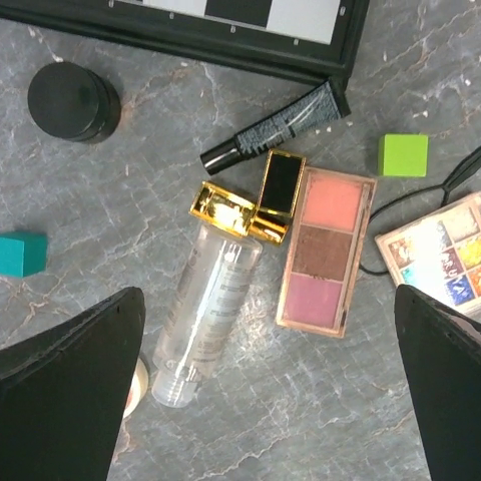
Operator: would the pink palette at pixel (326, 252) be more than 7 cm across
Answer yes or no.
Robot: no
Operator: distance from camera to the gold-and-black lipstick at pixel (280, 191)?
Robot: 26.2 cm
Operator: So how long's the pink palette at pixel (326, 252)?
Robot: 10.6 cm
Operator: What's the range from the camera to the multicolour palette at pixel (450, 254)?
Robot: 27.5 cm
